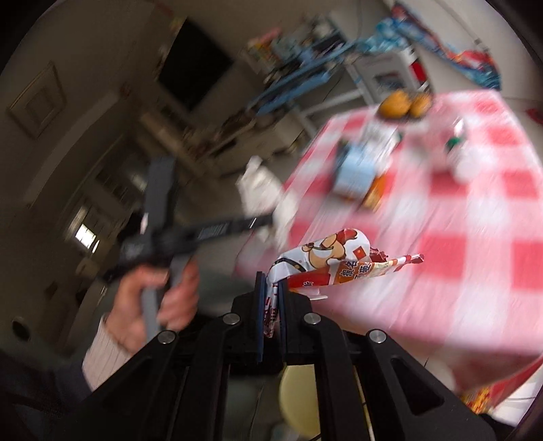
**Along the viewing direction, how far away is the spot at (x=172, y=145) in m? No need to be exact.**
3.45 meters

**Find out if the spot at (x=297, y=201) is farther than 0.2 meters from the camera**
Yes

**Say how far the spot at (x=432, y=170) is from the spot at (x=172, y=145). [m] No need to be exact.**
4.15 meters

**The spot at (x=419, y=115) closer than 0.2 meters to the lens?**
No

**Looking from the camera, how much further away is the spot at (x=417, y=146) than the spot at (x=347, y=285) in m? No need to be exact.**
0.05 meters

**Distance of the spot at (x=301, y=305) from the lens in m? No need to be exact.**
0.09 meters

